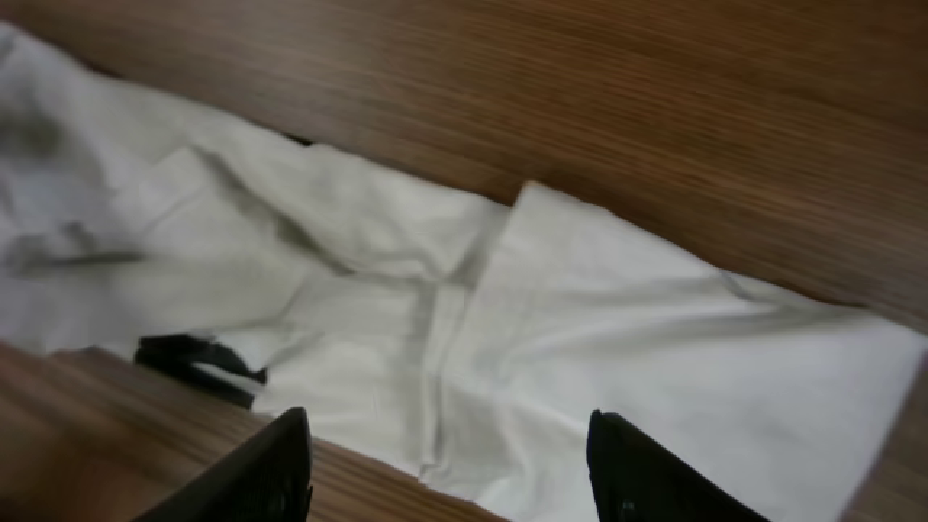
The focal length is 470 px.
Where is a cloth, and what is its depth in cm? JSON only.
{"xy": [453, 319], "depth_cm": 23.5}
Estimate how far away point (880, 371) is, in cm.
19.4
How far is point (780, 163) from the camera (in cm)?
21.0
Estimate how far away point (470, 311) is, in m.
0.232
